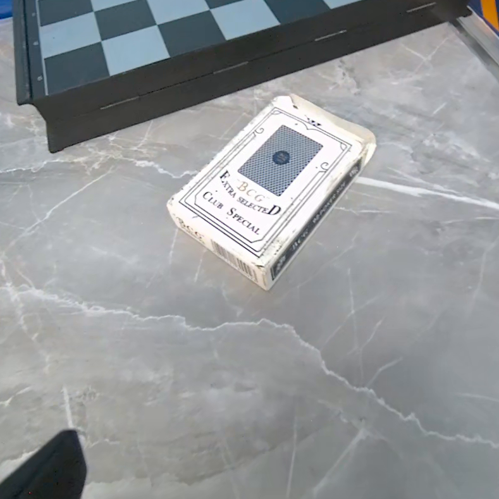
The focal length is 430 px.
Tell me if the box at (253, 205) would slide into a 3.9 cm opening without touching the sides.
A. No
B. Yes
=> A.
What's the range from the camera to the box at (253, 205)?
A. 42 cm
B. 22 cm
C. 6 cm
D. 11 cm
=> B.
